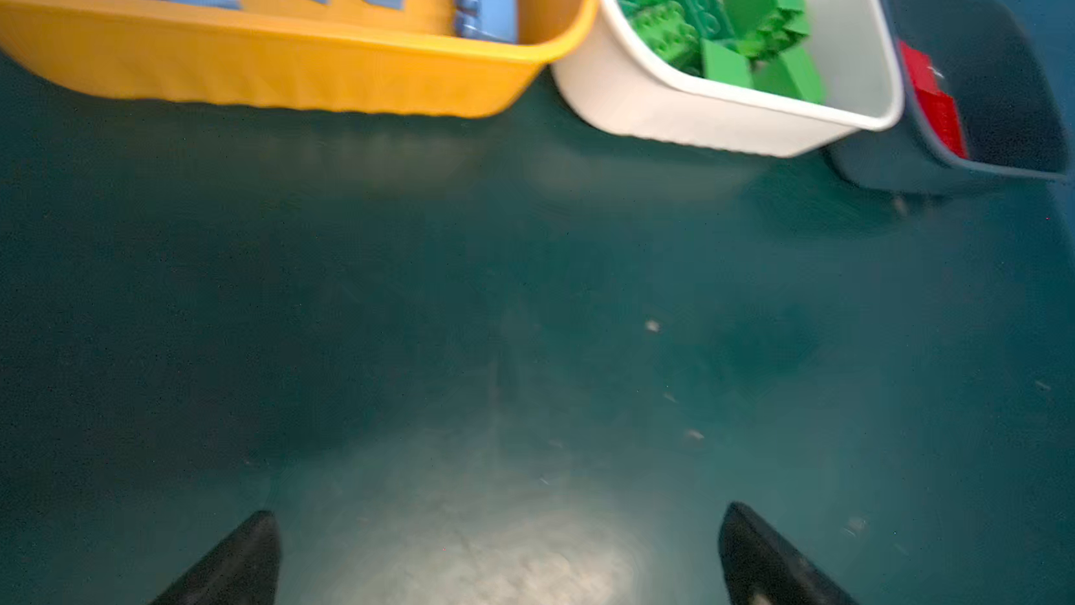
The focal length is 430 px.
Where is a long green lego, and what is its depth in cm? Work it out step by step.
Location: (660, 27)
Endpoints: (649, 7), (691, 62)
Size in pixels = √((691 − 649)² + (62 − 7)²) = 69 px
Physical size ≈ 4.1 cm
Depth = focal length × physical size / size in pixels = 430 × 4.1 / 69 = 25.6 cm
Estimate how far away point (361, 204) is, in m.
0.20
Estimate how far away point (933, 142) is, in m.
0.28
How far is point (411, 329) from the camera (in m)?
0.20
